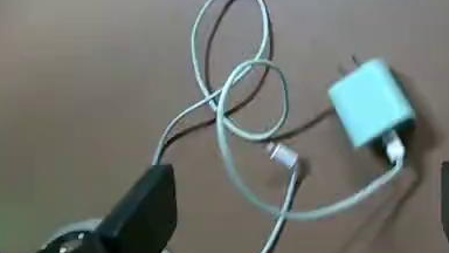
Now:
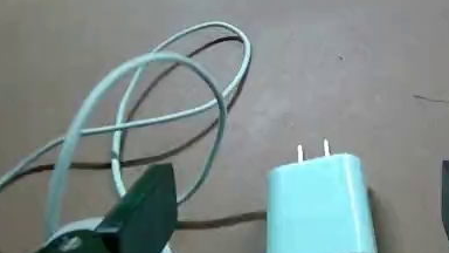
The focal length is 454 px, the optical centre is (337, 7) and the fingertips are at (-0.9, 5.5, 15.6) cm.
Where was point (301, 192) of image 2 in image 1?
[354, 96]
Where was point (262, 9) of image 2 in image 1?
out of view
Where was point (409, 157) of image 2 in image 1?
[409, 39]
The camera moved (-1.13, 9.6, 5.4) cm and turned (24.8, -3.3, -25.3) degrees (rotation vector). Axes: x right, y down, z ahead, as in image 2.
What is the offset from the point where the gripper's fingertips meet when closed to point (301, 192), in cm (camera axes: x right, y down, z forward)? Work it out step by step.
Match in image 1: (354, 96)
Lens distortion: small
Corrected for the turn = (354, 96) rotated by (-24.8, 3.3, 25.3) degrees = (288, 333)
Shift in y = 333 - 192 = 141 px
Pixels from centre = 333 - 7 = 326 px
Depth = (focal length * move down - pixels from centre * move ahead) / shift = (454 * 9.6 - 326 * 5.4) / 141 = (4358.4 - 1760.4) / 141 = 2598 / 141 = 18.4 cm
Right of the camera = (x - centre x) * depth / focal length = (301 - 337) * 18.4 / 454 = -1.5 cm
Down from the camera = (y - centre y) * depth / focal length = (192 - 7) * 18.4 / 454 = 7.5 cm
Offset = (right, down, depth) - fingertips = (-1.5, 7.5, 18.4) - (-0.9, 5.5, 15.6) = (-0.6, 2.0, 2.8) cm
Between the fingers? no
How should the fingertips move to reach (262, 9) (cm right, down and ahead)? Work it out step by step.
Match in image 1: out of view, so can't triangulate
Depth by eye ≈ 32.2 cm
Right of the camera = (x - centre x) * depth / focal length = (262 - 337) * 32.2 / 454 = -5.3 cm
Down from the camera = (y - centre y) * depth / focal length = (9 - 7) * 32.2 / 454 = 0.1 cm
Offset = (right, down, depth) - fingertips = (-5.3, 0.1, 32.2) - (-0.9, 5.5, 15.6) = (-4.4, -5.4, 16.6) cm
Between the fingers? no
